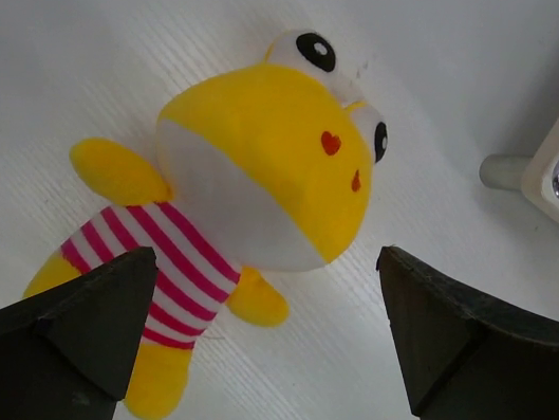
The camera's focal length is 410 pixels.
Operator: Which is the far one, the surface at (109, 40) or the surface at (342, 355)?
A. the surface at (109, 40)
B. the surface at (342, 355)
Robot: B
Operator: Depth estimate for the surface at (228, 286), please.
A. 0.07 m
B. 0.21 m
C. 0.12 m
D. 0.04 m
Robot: B
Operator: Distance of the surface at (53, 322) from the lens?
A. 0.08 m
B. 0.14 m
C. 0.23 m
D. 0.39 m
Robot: A
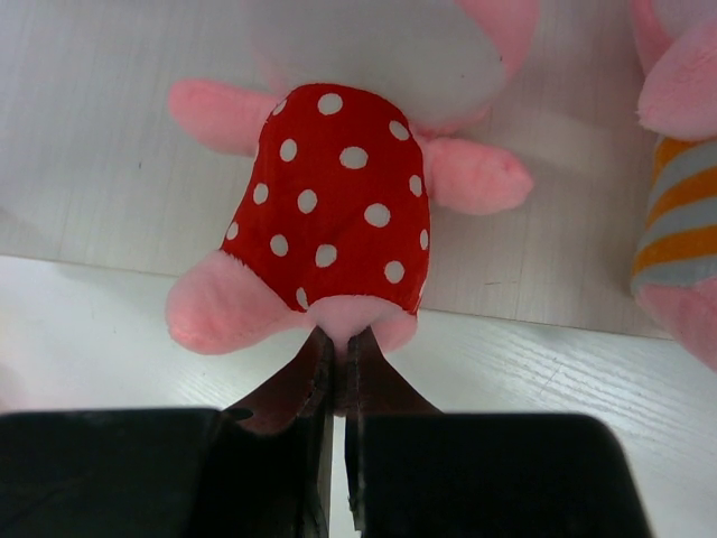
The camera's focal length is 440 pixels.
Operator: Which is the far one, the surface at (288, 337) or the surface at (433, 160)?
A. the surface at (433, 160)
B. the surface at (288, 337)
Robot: B
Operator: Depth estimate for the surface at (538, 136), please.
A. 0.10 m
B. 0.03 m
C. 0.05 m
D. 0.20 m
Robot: D
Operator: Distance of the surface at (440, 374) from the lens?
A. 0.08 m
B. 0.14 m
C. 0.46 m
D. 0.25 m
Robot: D
